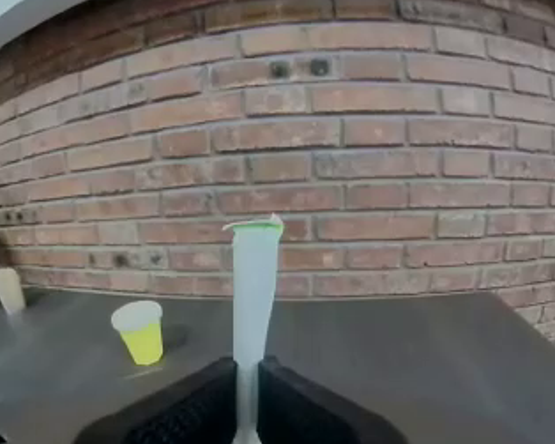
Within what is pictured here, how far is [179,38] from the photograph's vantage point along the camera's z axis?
420 millimetres

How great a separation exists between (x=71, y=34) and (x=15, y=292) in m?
0.60

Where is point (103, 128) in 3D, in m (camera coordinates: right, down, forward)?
(-0.354, -0.196, 0.466)

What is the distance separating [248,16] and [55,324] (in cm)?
69.9

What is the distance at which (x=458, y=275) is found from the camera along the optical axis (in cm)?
49.2

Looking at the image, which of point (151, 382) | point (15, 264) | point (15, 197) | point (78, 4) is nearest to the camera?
point (151, 382)

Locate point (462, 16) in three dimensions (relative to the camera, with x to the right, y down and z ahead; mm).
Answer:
(357, -381, 385)

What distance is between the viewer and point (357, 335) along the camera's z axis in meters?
0.41

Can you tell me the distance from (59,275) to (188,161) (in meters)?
0.47

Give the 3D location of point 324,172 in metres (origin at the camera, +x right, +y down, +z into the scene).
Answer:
(0.083, -0.086, 0.465)

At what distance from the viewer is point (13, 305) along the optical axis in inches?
16.90

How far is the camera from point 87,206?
505 mm

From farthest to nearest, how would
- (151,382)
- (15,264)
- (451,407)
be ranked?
1. (15,264)
2. (151,382)
3. (451,407)

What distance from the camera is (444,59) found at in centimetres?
40.8

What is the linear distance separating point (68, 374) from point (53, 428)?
104 millimetres

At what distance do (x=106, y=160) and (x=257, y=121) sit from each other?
0.32 meters

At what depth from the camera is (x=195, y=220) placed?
1.630ft

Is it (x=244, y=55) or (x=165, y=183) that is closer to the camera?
(x=244, y=55)

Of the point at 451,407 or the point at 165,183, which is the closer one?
the point at 451,407

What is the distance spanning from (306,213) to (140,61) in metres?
0.43

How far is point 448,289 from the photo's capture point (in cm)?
49.9

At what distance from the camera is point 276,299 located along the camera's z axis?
51.9 cm

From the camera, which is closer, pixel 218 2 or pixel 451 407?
pixel 451 407
